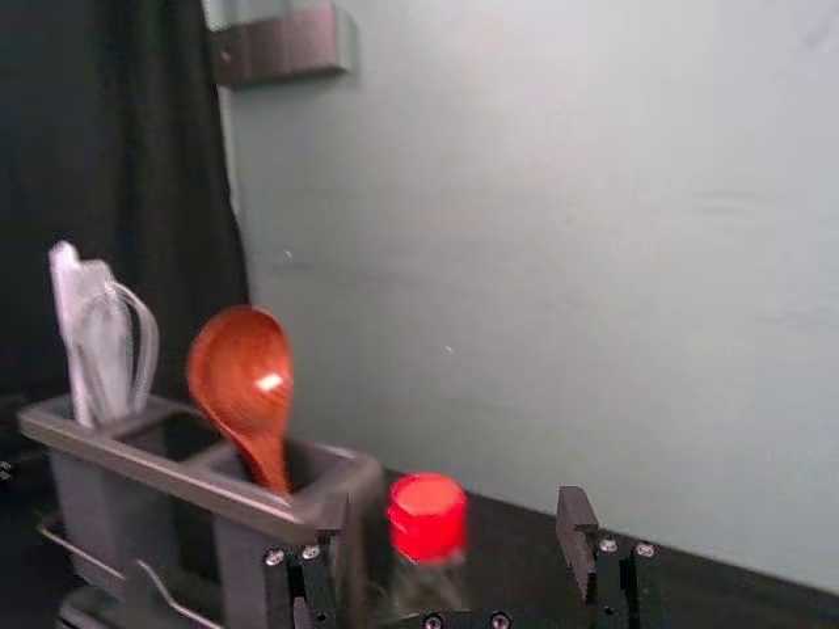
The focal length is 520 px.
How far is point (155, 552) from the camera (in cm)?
33.7
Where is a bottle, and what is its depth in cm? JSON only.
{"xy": [426, 511], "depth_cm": 19.8}
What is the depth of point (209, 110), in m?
0.896
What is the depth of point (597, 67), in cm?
64.3
